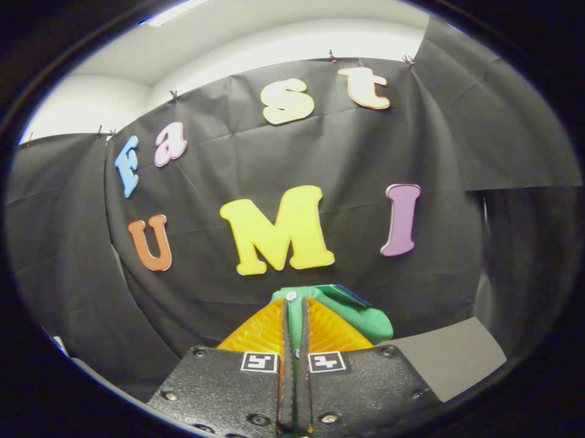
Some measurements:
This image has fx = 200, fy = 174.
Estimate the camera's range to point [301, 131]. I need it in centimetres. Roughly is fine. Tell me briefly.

Measured from the camera, point [301, 131] is 61 centimetres away.

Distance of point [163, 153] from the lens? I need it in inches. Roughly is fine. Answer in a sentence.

Relative to the camera, point [163, 153] sits at a depth of 27 inches.

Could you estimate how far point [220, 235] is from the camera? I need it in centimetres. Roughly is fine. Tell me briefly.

The camera sees point [220, 235] at a depth of 69 centimetres.

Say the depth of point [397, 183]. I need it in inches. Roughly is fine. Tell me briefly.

The distance between the lens and point [397, 183] is 23 inches.

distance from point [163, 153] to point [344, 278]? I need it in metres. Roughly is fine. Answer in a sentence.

Point [344, 278] lies at a distance from point [163, 153] of about 0.96 metres.

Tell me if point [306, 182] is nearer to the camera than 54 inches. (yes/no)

Yes

